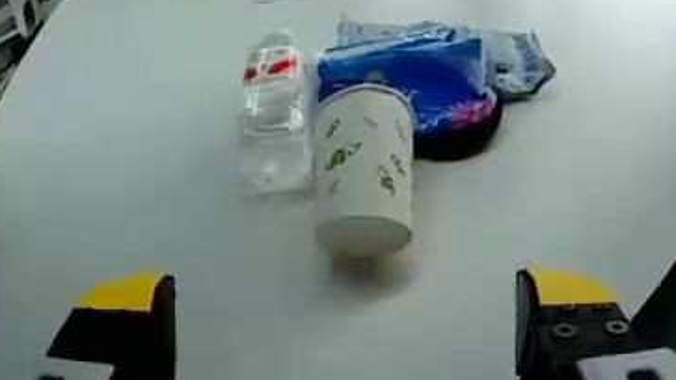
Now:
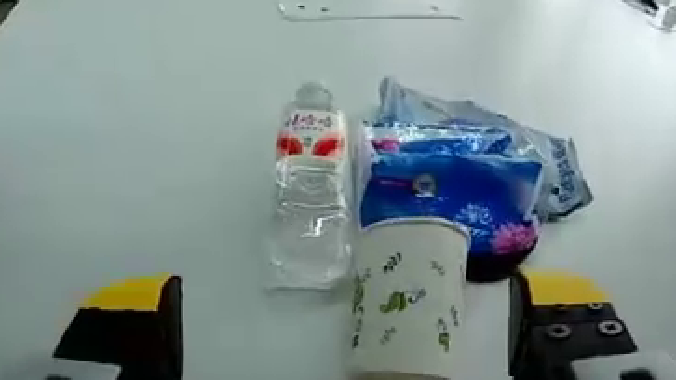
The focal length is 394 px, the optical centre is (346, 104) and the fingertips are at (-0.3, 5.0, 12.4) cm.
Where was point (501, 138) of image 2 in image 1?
[448, 34]
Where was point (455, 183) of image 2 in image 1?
[404, 75]
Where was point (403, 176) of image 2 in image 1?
[351, 76]
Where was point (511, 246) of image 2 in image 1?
[466, 118]
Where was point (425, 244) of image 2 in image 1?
[357, 106]
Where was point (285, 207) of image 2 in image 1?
[257, 130]
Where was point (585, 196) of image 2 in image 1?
[548, 70]
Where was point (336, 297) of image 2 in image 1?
[307, 194]
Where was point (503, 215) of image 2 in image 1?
[458, 95]
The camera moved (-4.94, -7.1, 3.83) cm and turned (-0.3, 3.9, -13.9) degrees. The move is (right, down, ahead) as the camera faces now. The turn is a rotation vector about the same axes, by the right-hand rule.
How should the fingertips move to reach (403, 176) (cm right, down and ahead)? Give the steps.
In image 1: (351, 76)
Lens distortion: small
With the camera's turn undone = (351, 76) rotated by (0.3, -3.9, 13.9) degrees = (331, 73)
Shift in y = 73 - 176 = -103 px
Pixels from centre = 73 - 104 = -31 px
Depth = (focal length × move down - pixels from centre × move ahead) / shift = (394 × (-7.1) - (-31) × 3.83) / (-103) = (-2797.4 - (-118.73)) / (-103) = -2678.67 / (-103) = 26.0 cm
Right of the camera = (x - centre x) × depth / focal length = (403 - 346) × 26.0 / 394 = 3.8 cm
Down from the camera = (y - centre y) × depth / focal length = (176 - 104) × 26.0 / 394 = 4.8 cm
Offset = (right, down, depth) - fingertips = (3.8, 4.8, 26.0) - (-0.3, 5.0, 12.4) = (4.1, -0.2, 13.6) cm
Between the fingers? no
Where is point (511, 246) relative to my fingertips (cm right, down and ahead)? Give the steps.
In image 1: (466, 118)
Lens distortion: too large to triangulate
Depth by eye ≈ 24.1 cm
Right of the camera ≈ 11.3 cm
Down from the camera ≈ 9.8 cm
Offset = (right, down, depth) - fingertips = (11.3, 9.8, 24.1) - (-0.3, 5.0, 12.4) = (11.6, 4.8, 11.7) cm
Between the fingers? no
